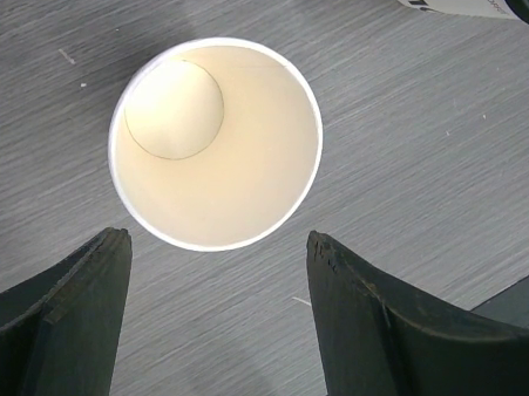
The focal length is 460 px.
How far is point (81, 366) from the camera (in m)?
0.100
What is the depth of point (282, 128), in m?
0.217
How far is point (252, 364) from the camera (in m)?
0.361
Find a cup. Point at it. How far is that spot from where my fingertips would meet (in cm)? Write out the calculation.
Where the fingertips would meet: pixel (217, 238), depth ≈ 14.9 cm
Cup: pixel (217, 131), depth ≈ 29.1 cm
Ahead = object depth − fingertip depth = 29.1 − 14.9 = 14.2 cm
Right of the fingertips ≈ -0.3 cm
Down from the fingertips ≈ -5.0 cm
Total distance = √(ahead² + right² + down²) = √(14.2² + (-0.3)² + (-5.0)²) = 15.1 cm
